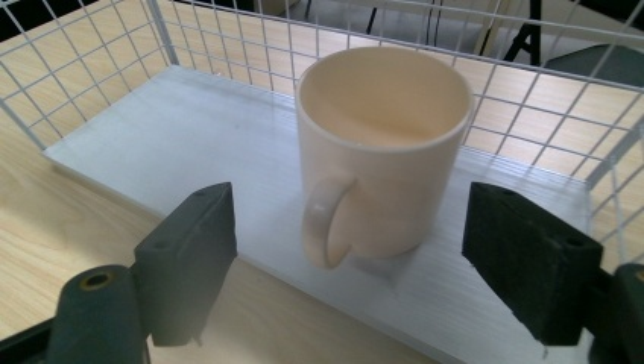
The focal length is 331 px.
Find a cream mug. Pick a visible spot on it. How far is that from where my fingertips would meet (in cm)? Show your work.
Where the fingertips would meet: pixel (347, 206), depth ≈ 11.2 cm
Cream mug: pixel (380, 152), depth ≈ 12.6 cm
Forward = object depth − fingertip depth = 12.6 − 11.2 = 1.4 cm
Right of the fingertips ≈ 1.4 cm
Down from the fingertips ≈ -2.0 cm
Total distance = √(forward² + right² + down²) = √(1.4² + 1.4² + (-2.0)²) = 2.8 cm
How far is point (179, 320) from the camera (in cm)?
7.0
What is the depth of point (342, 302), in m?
0.178
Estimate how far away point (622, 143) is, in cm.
20.2
